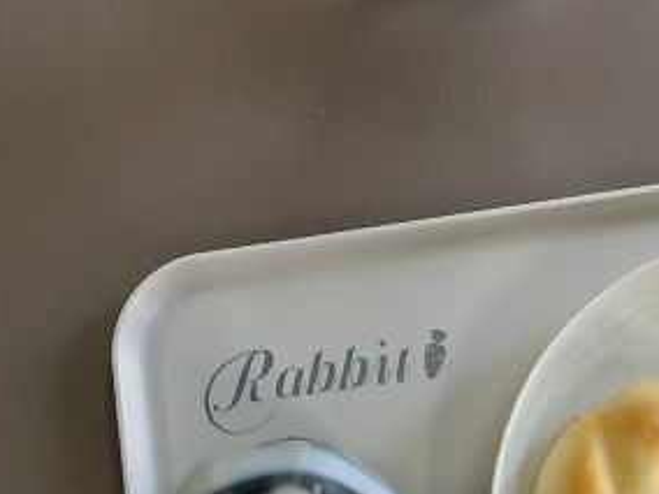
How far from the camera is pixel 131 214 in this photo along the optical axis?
403 mm

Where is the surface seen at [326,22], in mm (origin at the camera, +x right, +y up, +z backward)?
(-1, 89, -420)

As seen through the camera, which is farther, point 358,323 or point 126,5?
point 126,5

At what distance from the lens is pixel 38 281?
0.398 metres

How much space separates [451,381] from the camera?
1.271 feet

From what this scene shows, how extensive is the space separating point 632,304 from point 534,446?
0.188 feet

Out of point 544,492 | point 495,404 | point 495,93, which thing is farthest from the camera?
point 495,93

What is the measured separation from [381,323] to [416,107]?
0.084 metres

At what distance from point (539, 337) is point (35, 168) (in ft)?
0.645

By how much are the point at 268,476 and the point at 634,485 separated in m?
0.184

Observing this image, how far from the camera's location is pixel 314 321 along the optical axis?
393mm

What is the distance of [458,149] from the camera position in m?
0.408

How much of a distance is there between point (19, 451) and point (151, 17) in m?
0.174

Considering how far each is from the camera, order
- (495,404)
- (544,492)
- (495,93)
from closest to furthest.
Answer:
(544,492) → (495,404) → (495,93)

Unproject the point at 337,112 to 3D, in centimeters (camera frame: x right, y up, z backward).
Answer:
(0.3, 5.2, -41.2)

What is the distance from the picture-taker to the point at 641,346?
37.9cm

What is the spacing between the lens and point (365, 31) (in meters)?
0.419

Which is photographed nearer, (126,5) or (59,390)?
(59,390)

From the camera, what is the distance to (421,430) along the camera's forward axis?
384 mm

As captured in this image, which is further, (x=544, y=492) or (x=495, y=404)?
(x=495, y=404)

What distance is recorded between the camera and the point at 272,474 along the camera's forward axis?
20.7 cm

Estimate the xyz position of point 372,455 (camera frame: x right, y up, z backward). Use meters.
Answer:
(0.014, -0.071, -0.381)

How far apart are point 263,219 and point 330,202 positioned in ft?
0.085
